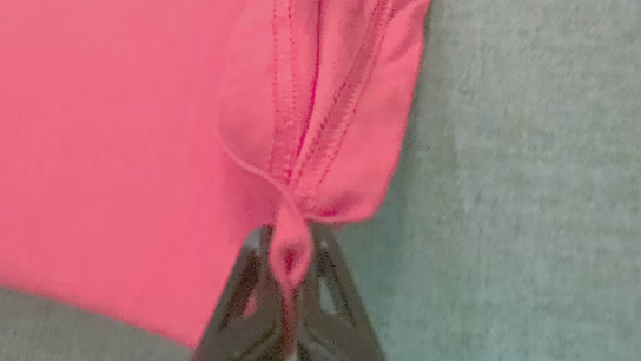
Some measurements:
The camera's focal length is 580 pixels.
Work out how far the point at [433, 328] is from the camera's viewpoint. Answer: 15.2 cm
How much distance separates the camera from the point at [213, 223]? Answer: 14.9 cm
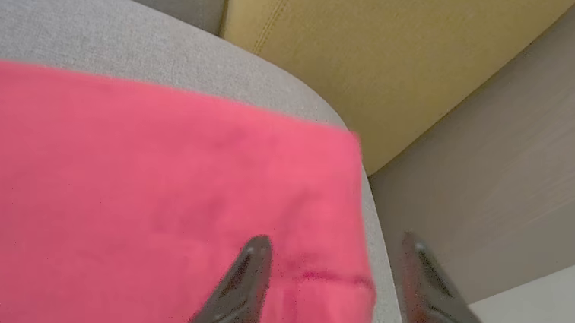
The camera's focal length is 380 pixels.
Work out how far the yellow backrest at [420, 11] is from the camera's viewpoint. Answer: 38.5 cm
How much distance separates the camera from the point at [545, 26]? Answer: 40.9 cm
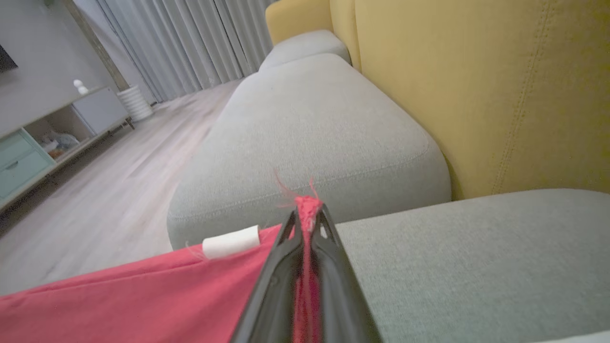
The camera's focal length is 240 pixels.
Work out how far the point at [75, 221] is from the camera's viewpoint. Answer: 124.8 cm
How much distance separates the camera from the point at [238, 205]? Answer: 41.5 cm
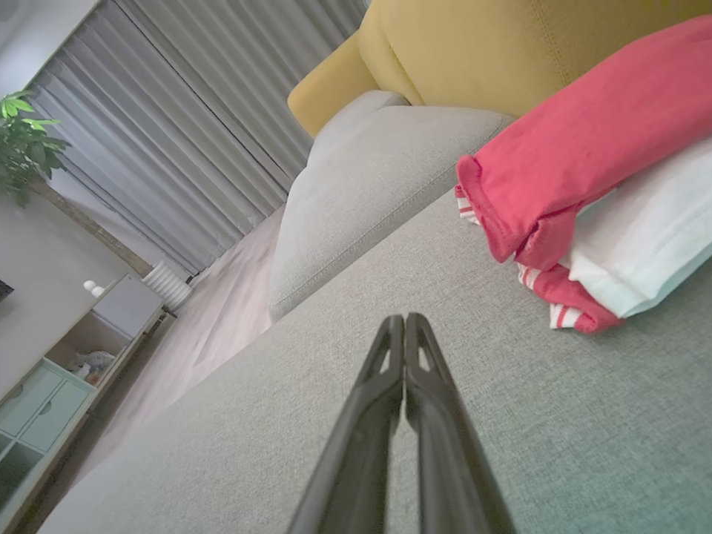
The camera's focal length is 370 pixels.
Work out how far the garment at [637, 178] is from the camera's viewpoint. Answer: 16.5 cm
How much distance separates the camera from the point at [150, 267]? Answer: 331.7 cm
